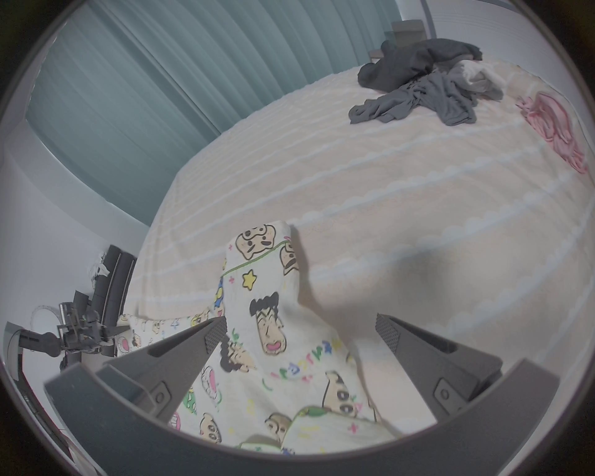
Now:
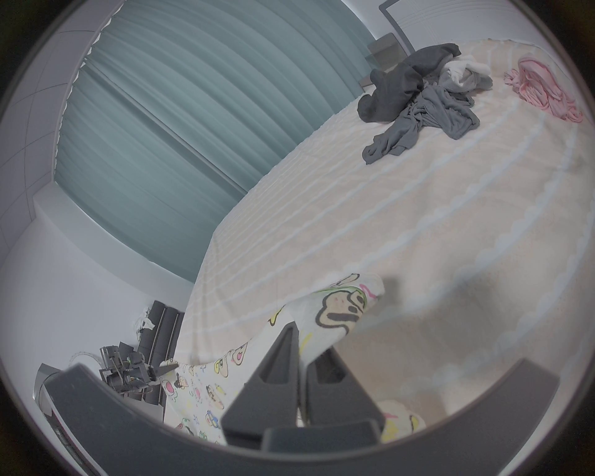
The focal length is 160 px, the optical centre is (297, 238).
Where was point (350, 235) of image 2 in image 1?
[317, 184]
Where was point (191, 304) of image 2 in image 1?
[145, 247]
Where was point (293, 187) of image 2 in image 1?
[269, 133]
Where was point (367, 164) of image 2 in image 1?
[352, 123]
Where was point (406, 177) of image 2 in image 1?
[388, 142]
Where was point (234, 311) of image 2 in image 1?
[185, 253]
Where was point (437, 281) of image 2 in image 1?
[397, 244]
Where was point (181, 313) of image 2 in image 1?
[136, 258]
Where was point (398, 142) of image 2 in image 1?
[389, 110]
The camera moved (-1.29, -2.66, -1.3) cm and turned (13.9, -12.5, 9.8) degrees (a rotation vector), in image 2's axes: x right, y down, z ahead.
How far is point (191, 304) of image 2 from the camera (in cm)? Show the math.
Match in image 1: (145, 247)
Lens distortion: too large to triangulate
Depth by eye ~ 66.5 cm
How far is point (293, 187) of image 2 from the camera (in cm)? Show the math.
Match in image 1: (269, 133)
Lens distortion: too large to triangulate
Depth by eye ~ 54.7 cm
